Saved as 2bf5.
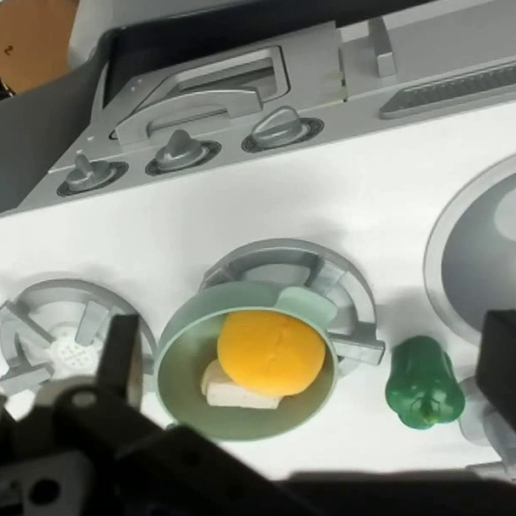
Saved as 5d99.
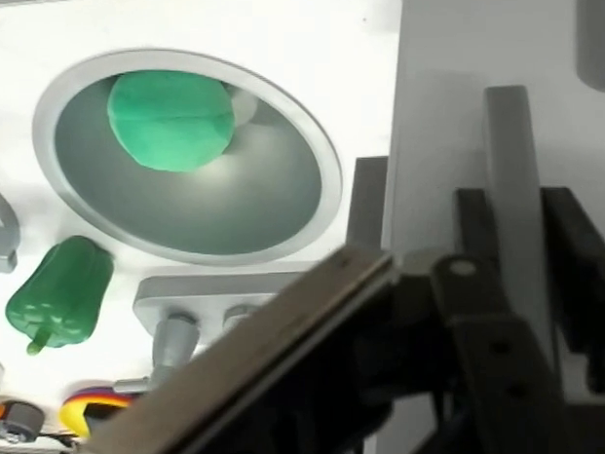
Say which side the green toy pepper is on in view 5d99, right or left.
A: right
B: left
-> B: left
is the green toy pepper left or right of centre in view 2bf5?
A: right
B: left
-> A: right
